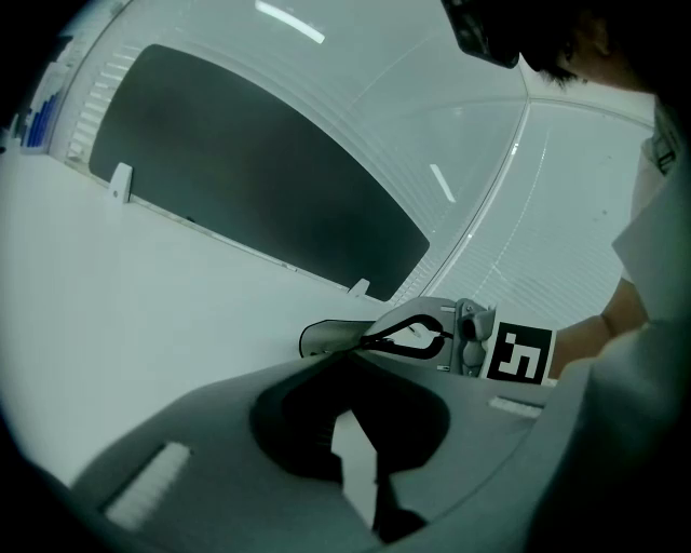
Between the spot at pixel (400, 247) and the spot at pixel (215, 356), how far is it (cm)? A rough figure will do. Tell me briefly. Answer: Close to 55 centimetres.
Need depth of the spot at pixel (310, 179) from the camera. I need it in cm. A rough figure will do. Tell me briefly. Answer: 31 centimetres or so.
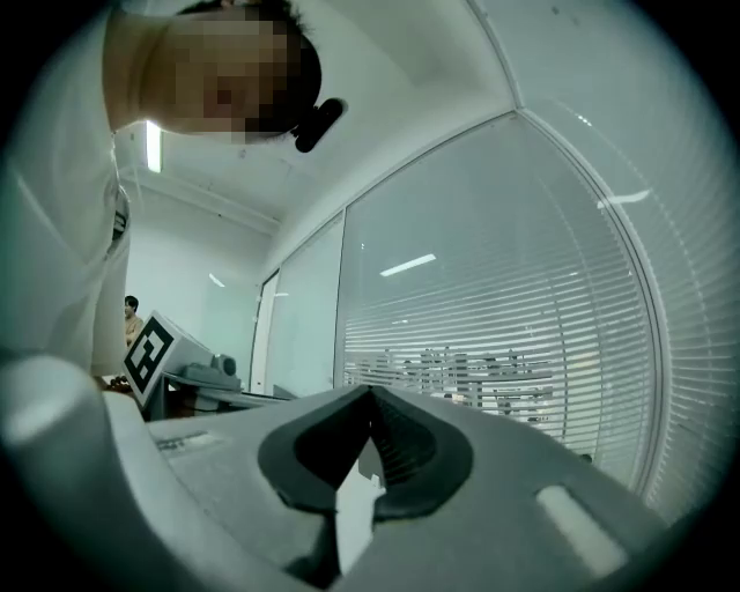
Between the spot at pixel (327, 411) and the spot at pixel (416, 407), how far is it (cm)? A rough figure will do. Tell me briefly. Answer: Close to 4 centimetres.
Need depth of the spot at pixel (414, 422) from the camera. I need it in cm. A rough figure will do. Tell me briefly. Answer: 7 centimetres or so.
